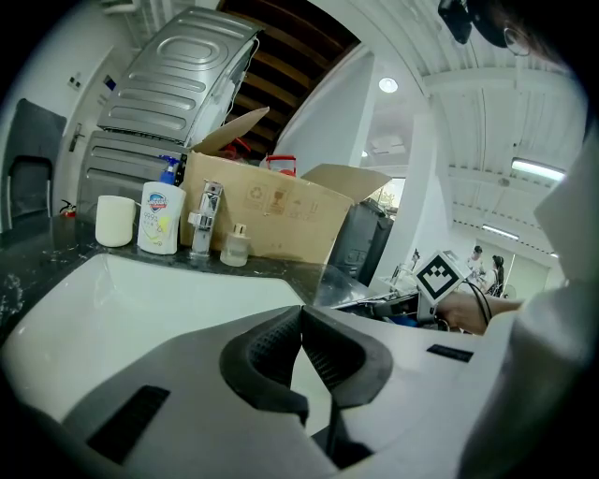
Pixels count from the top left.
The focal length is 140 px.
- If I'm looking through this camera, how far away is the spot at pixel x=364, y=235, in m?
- approx. 1.230 metres
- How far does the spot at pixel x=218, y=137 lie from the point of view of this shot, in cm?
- approx. 32.9 centimetres
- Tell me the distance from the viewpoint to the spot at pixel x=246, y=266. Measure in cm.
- approx. 35.9 centimetres
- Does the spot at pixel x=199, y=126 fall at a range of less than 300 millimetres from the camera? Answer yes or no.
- no
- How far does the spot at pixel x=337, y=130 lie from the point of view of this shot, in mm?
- approx. 952 millimetres
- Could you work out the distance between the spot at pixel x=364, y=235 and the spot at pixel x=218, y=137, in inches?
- approx. 49.4 inches
